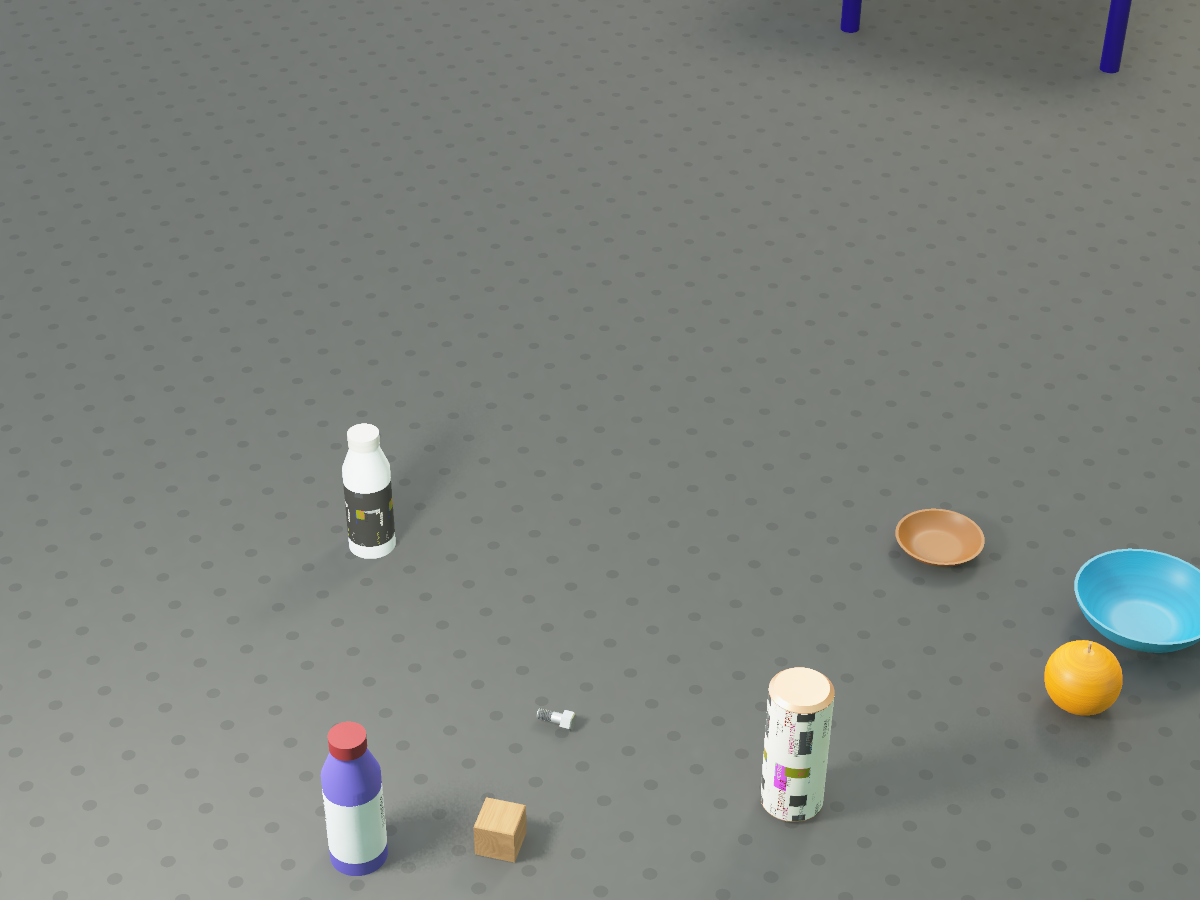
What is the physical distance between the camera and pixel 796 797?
1.611 metres

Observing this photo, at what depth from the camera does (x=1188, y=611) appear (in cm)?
183.4

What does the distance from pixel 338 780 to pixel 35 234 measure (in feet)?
3.705

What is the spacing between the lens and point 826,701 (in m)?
1.561

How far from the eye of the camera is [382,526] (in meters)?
1.888

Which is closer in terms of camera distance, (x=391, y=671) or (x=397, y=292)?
(x=391, y=671)

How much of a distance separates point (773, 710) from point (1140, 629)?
44.6cm

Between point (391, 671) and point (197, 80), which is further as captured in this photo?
point (197, 80)

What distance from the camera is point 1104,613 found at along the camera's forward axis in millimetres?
1840

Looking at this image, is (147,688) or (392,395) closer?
(147,688)

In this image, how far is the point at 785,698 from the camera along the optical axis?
1561mm

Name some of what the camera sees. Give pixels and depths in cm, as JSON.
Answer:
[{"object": "cube", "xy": [500, 829], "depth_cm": 158.1}]

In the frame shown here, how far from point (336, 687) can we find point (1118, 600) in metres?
0.740

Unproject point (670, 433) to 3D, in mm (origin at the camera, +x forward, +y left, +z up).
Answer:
(2074, -75, 18)

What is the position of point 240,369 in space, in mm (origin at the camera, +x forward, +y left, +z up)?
(2166, 399, 89)

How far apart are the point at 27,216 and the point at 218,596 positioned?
31.44 inches

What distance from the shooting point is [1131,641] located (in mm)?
1764

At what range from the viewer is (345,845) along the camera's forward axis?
5.132ft
